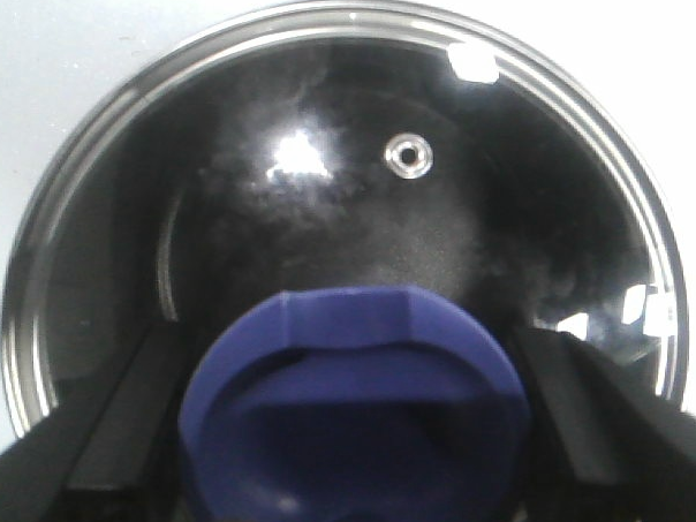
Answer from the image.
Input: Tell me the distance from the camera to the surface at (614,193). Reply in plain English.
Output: Seen from the camera, the surface at (614,193) lies at a depth of 0.137 meters.
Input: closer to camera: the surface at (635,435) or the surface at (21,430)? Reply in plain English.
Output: From the camera's viewpoint, the closer of the surface at (635,435) and the surface at (21,430) is the surface at (635,435).
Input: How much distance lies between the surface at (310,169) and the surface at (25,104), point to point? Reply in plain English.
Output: From the surface at (310,169) to the surface at (25,104) it is 0.111 meters.
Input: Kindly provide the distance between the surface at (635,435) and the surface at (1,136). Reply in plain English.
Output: Measured in 3D, the distance from the surface at (635,435) to the surface at (1,136) is 0.233 meters.
